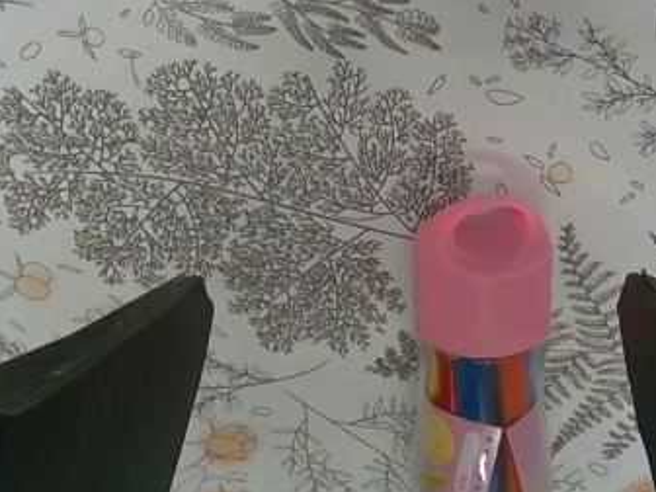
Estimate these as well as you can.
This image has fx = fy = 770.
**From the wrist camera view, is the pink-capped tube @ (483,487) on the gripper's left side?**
Nope

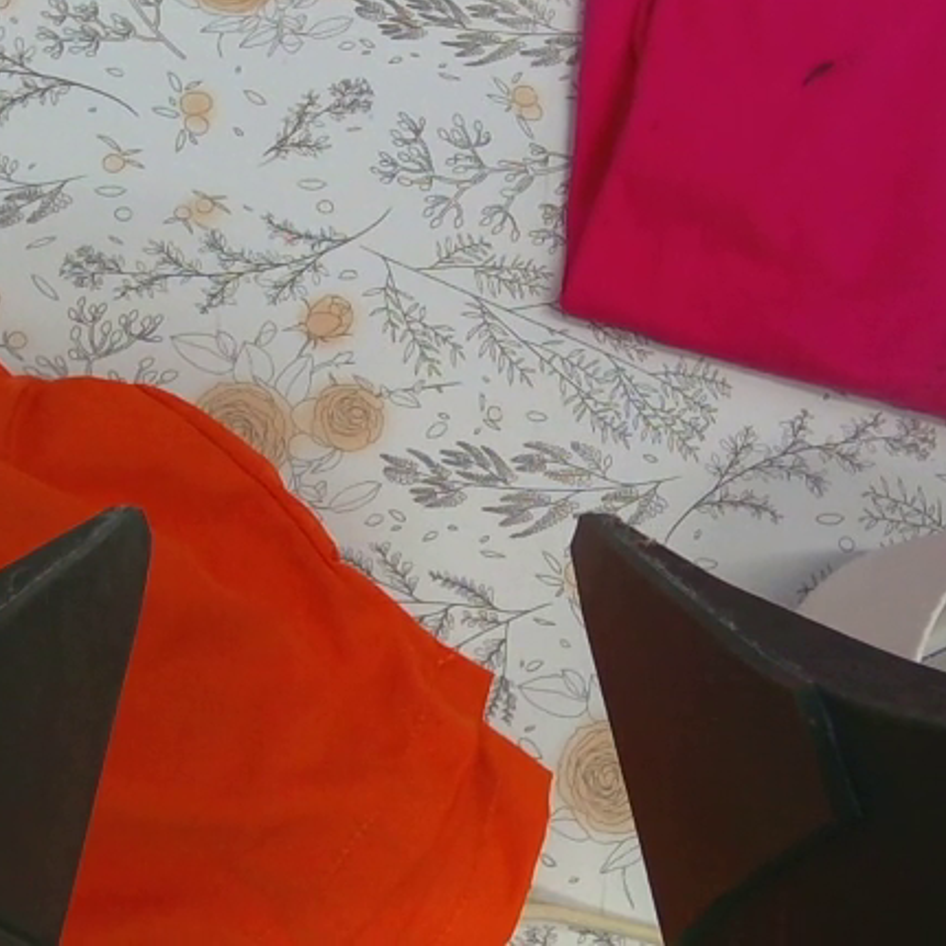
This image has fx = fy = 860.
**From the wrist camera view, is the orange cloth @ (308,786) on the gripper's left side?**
Yep

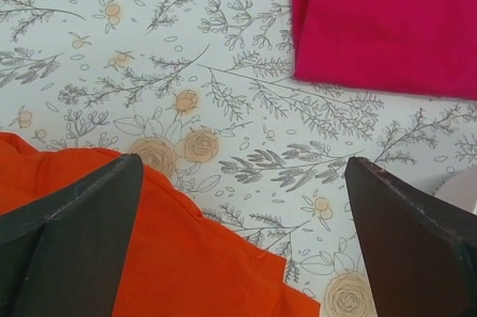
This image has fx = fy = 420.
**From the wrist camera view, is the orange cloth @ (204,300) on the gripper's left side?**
Yep

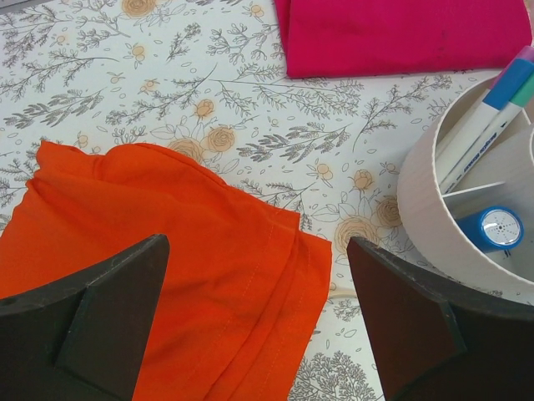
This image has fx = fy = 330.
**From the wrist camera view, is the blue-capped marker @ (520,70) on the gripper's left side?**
Nope

